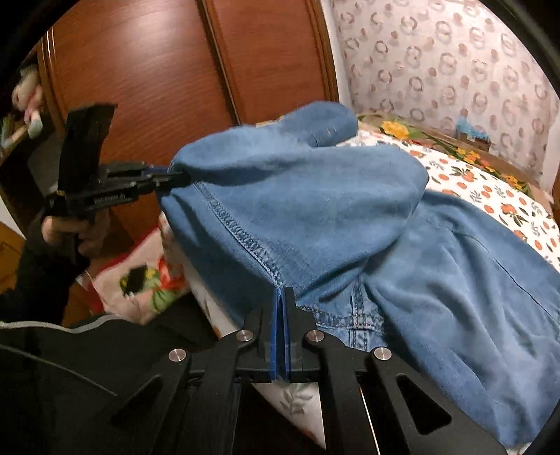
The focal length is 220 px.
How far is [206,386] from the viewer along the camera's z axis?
0.05m

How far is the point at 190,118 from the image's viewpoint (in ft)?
2.32

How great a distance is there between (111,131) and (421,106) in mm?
2288

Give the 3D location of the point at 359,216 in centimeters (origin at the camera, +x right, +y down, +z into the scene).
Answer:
(6.8, -2.1, 16.5)

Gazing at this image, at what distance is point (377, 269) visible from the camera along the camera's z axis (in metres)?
0.17

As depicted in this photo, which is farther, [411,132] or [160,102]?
[411,132]

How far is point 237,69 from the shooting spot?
72.5 cm

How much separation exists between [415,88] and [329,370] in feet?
7.55

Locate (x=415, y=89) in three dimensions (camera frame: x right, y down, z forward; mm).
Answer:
(1296, -1399, 1316)

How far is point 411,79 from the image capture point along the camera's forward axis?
50.24 inches

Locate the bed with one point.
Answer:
(490, 185)

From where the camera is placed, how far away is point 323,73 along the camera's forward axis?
1.05 m

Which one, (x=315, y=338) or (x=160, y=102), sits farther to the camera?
(x=160, y=102)

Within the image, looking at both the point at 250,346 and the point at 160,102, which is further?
the point at 160,102

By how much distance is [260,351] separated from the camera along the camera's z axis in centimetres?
7.4

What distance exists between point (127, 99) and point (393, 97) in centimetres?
216.5

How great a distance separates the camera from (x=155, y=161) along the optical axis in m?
0.69

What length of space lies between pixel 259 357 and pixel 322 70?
150.7 centimetres
